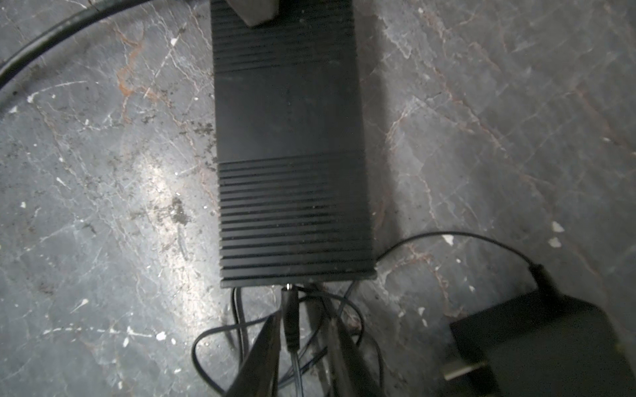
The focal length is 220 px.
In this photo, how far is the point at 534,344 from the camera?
0.087 m

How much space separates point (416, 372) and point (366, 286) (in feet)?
0.152

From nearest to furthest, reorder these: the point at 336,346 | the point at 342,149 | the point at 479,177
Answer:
the point at 336,346 → the point at 342,149 → the point at 479,177

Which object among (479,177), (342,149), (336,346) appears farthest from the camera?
(479,177)

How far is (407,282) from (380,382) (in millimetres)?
49

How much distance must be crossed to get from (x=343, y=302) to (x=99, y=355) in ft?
0.451

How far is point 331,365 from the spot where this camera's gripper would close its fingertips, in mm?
29

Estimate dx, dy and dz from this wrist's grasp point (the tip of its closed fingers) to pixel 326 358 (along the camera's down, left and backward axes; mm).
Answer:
(27, -12, -21)

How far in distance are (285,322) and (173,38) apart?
0.161m

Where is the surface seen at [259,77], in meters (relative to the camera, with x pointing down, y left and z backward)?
(-0.051, 0.020, -0.100)

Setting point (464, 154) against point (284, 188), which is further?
point (464, 154)

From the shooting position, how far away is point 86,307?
0.125m

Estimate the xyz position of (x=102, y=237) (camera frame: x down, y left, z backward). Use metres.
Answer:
(0.021, 0.116, -0.128)

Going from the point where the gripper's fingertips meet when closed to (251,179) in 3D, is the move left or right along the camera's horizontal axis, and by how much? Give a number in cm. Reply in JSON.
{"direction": "left", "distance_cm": 2.2}

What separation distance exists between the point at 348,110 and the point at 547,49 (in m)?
0.119

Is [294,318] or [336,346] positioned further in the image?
[294,318]

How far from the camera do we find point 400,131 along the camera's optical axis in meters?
0.121

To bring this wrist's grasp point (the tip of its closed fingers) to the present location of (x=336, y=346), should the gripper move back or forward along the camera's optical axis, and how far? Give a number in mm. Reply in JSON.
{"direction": "back", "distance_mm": 20}

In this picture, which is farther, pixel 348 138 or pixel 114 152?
pixel 114 152

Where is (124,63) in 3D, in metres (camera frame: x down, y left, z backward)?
(-0.076, 0.108, -0.134)

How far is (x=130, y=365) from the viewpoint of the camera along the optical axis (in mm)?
122

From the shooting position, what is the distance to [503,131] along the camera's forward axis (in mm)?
117

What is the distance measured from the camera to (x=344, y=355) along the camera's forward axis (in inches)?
2.72

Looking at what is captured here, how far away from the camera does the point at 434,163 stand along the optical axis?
118mm

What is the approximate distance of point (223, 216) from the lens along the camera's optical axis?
0.096 m

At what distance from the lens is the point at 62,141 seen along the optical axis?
0.133 metres

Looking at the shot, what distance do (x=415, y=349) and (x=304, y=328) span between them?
5.7cm
